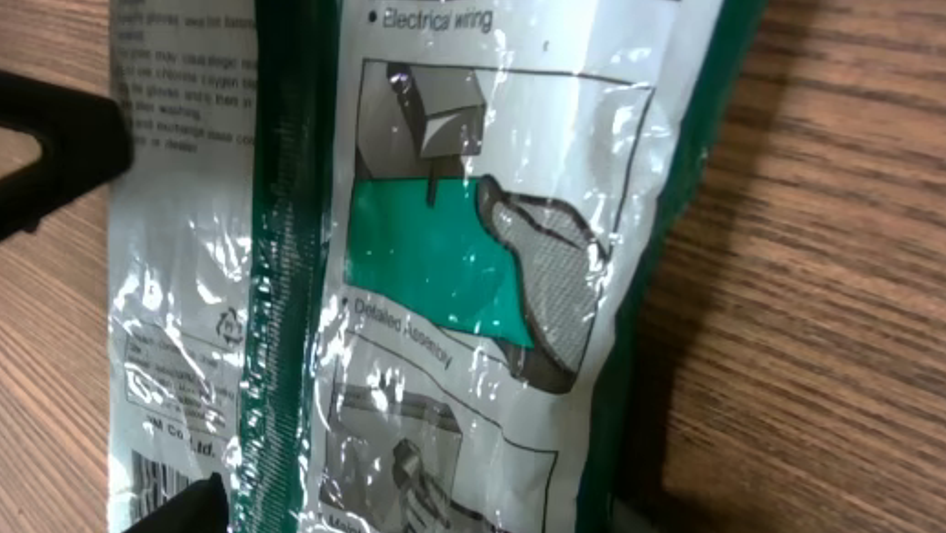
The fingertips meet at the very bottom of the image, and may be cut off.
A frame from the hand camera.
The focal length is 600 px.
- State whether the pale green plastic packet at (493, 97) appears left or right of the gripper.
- Right
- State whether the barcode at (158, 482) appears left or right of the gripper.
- Left
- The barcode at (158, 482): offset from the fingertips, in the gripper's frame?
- Left 2.5 inches, down 1.4 inches and forward 1.7 inches
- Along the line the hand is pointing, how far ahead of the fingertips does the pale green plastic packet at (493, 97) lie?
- 0.3 inches
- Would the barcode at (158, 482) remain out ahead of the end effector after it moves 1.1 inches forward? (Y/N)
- Y
